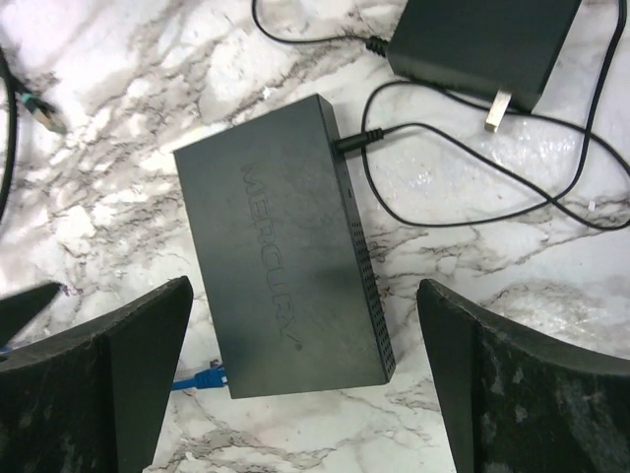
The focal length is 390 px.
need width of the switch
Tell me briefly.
Somewhere near 4.0 inches.

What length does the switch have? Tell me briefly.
My estimate is 6.2 inches.

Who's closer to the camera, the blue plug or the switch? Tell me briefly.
Pretty sure it's the switch.

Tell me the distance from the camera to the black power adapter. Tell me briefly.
Estimated at 6.7 inches.

